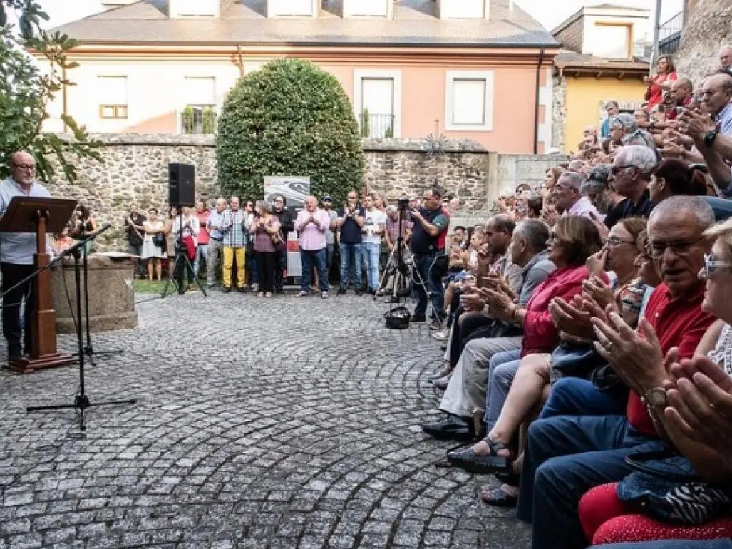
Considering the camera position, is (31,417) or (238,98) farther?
(238,98)

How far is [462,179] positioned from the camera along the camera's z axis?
1772 centimetres

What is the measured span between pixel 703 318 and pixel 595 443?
0.70 meters

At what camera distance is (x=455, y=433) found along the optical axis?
460 cm

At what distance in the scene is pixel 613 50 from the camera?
89.5 ft

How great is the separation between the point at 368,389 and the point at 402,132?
18.7 metres

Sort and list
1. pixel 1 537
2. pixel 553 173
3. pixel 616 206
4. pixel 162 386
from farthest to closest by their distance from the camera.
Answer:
pixel 553 173 → pixel 162 386 → pixel 616 206 → pixel 1 537

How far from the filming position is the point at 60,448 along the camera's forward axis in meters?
4.36

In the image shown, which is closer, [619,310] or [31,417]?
[619,310]

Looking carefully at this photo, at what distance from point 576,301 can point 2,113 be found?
6.15 metres

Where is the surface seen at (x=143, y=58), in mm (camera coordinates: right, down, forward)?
(-7663, -7466, 23877)

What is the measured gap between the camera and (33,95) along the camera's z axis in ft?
24.9

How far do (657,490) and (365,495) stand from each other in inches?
72.1

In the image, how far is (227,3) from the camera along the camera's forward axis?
26.7 metres

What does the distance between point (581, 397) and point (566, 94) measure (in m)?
22.7

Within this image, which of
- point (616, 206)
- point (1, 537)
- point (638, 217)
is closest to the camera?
point (1, 537)

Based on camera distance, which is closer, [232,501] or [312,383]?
[232,501]

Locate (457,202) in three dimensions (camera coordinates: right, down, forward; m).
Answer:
(2.04, -1.60, 15.04)

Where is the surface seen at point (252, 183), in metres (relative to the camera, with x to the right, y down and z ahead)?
(-2.84, -2.28, 17.25)

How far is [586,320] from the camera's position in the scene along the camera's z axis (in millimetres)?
3100

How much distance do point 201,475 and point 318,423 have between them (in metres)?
1.17

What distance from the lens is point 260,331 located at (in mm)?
8953

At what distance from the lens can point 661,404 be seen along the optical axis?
201 cm
